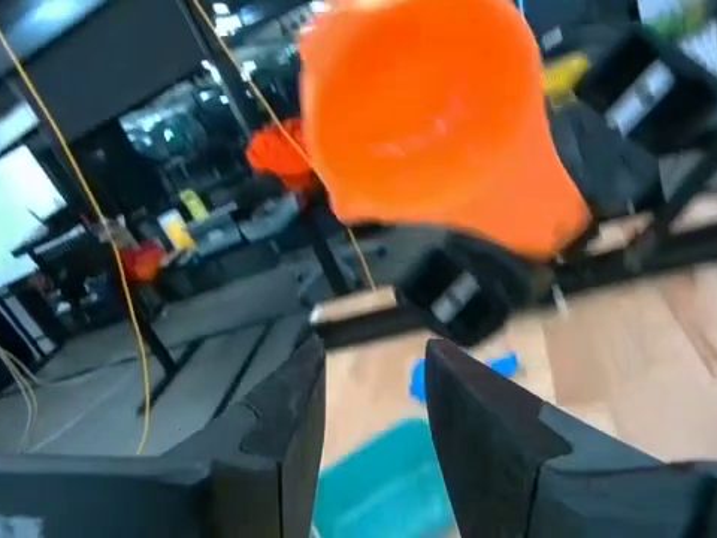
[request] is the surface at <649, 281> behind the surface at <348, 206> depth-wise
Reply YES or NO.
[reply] YES.
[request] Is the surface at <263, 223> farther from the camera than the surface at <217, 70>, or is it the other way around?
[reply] The surface at <217, 70>.
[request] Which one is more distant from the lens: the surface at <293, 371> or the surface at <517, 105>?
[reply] The surface at <517, 105>.
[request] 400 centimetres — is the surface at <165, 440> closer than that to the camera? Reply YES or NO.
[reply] YES.
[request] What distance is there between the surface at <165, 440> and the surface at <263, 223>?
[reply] 133.6 centimetres.
